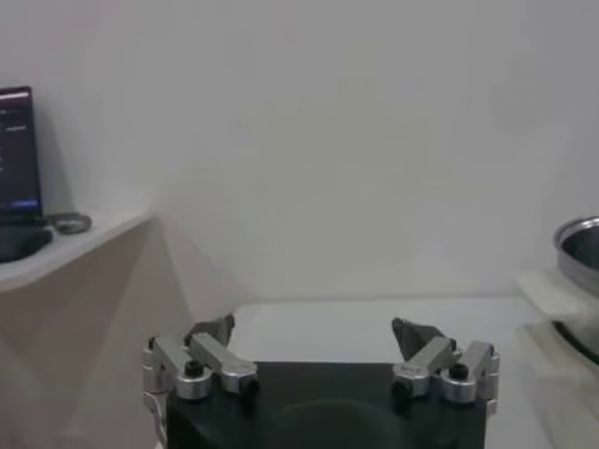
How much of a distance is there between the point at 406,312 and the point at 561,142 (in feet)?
1.273

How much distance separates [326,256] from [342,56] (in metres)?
0.362

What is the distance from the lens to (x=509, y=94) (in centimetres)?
66.4

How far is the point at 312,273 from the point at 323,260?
36mm

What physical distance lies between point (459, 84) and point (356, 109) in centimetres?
17.4

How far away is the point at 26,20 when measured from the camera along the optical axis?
0.761 meters

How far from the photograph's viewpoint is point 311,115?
721 mm

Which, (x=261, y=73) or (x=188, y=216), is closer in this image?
(x=261, y=73)

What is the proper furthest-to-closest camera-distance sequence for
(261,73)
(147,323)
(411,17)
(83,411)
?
(83,411)
(147,323)
(261,73)
(411,17)

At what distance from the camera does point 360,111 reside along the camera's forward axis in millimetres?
706

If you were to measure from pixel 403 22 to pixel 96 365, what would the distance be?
0.975 meters

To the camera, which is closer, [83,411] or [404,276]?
[404,276]

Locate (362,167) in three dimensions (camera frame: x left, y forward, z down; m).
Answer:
(-0.115, 0.728, -0.103)

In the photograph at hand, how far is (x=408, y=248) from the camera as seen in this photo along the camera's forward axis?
74.9cm

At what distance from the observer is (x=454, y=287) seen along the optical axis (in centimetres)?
75.0

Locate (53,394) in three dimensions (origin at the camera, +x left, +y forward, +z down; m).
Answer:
(0.619, 0.995, 0.427)

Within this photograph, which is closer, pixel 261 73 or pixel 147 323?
pixel 261 73

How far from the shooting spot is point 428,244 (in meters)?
0.742

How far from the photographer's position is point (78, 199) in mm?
839

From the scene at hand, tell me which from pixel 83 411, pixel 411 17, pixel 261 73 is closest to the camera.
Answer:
pixel 411 17

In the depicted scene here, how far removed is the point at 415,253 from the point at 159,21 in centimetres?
63.1

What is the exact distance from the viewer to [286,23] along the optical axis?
2.263 ft

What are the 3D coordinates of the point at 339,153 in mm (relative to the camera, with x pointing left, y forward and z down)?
(-73, 729, -129)
